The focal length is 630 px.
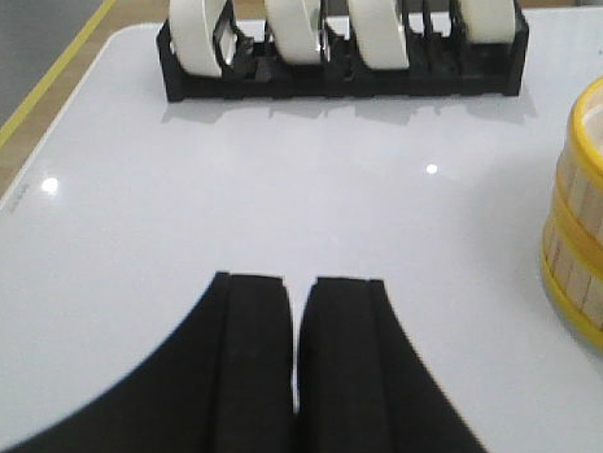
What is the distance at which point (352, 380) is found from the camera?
8.7 cm

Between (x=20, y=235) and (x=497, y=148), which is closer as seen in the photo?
(x=20, y=235)

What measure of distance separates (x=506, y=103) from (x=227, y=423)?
676 millimetres

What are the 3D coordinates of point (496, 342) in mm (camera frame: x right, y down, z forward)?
(137, 81, 458)

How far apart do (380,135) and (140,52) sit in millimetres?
373

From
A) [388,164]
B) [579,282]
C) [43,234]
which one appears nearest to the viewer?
[579,282]

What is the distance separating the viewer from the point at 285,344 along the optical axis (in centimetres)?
9.5

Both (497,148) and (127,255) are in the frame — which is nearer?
(127,255)

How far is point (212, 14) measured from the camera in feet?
2.322

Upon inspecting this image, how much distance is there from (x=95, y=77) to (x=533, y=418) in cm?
63.6

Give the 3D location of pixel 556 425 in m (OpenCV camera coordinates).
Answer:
(0.158, 0.122, 0.408)

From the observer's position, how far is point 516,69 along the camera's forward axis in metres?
0.685

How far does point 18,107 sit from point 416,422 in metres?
2.556

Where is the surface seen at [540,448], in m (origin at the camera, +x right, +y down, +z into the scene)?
(0.143, 0.133, 0.397)

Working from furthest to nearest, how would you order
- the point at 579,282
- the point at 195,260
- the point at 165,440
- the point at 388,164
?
the point at 388,164 → the point at 195,260 → the point at 579,282 → the point at 165,440

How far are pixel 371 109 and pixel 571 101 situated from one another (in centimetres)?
21.4

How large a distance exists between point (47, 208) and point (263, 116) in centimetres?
24.6

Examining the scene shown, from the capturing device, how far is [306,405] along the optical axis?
3.36 inches

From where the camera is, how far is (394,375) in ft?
0.292

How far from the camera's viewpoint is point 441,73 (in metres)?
0.704

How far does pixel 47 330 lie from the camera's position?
48.8 centimetres

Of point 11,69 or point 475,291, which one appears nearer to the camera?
point 475,291

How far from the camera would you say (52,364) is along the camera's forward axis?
18.30 inches
